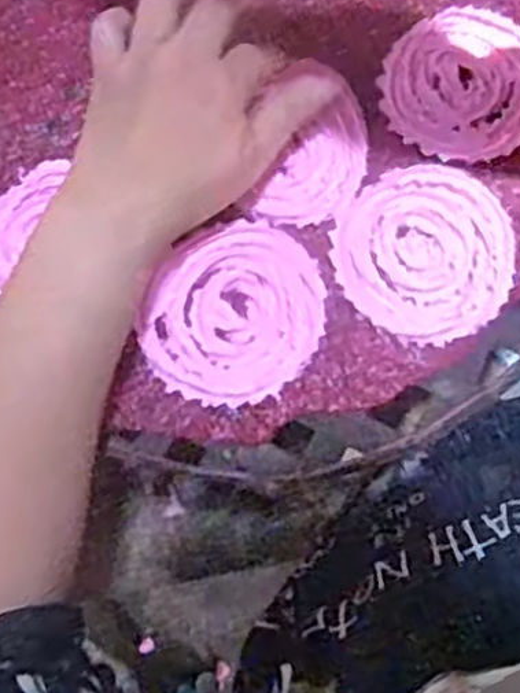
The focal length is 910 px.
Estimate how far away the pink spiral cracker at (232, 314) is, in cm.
43.4
